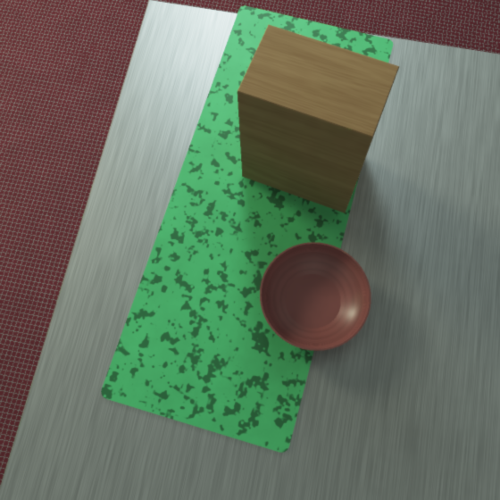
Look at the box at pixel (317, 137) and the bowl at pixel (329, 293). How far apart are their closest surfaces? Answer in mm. Approximately 53 millimetres.
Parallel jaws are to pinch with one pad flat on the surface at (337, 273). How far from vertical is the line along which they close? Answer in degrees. Approximately 31°.
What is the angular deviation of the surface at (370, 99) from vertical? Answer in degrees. Approximately 90°.
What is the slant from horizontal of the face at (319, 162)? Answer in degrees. Approximately 90°.
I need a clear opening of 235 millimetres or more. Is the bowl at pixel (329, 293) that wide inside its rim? No.
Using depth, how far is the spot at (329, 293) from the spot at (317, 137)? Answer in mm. Approximately 186 millimetres.
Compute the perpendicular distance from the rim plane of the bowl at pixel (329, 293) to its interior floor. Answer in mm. Approximately 27 millimetres.
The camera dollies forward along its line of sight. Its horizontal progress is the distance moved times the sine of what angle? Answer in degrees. Approximately 18°.
